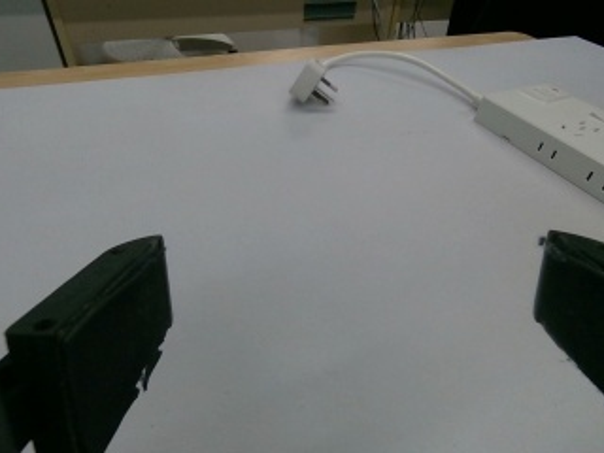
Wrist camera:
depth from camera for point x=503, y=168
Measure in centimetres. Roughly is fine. about 31 cm
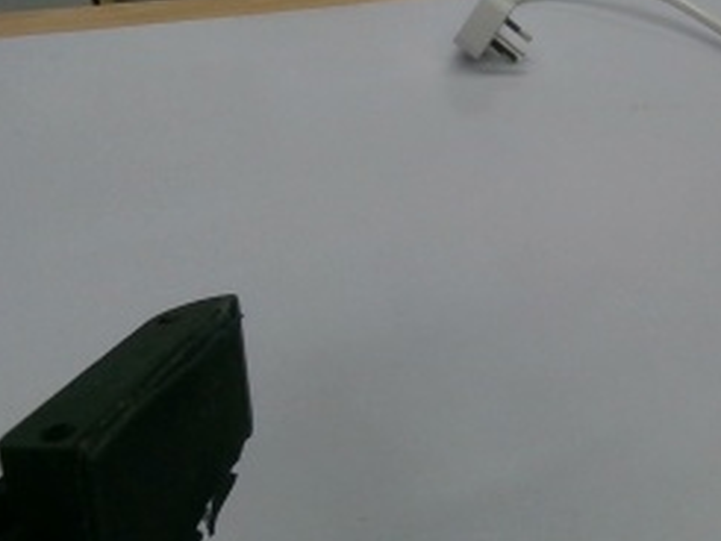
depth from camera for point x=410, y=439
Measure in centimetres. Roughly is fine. about 18 cm
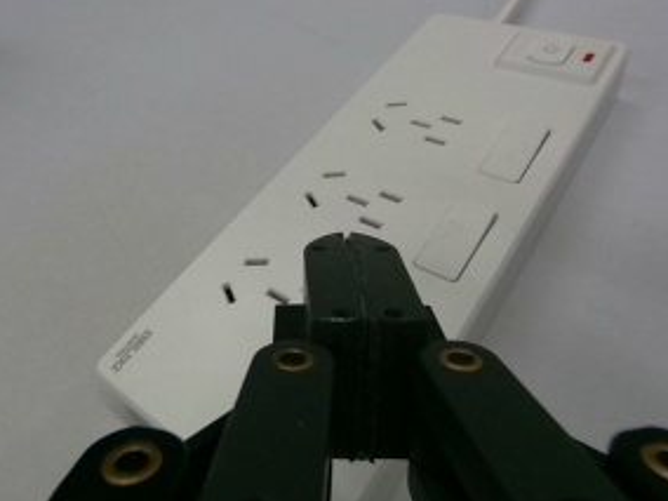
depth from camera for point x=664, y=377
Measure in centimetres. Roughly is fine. about 15 cm
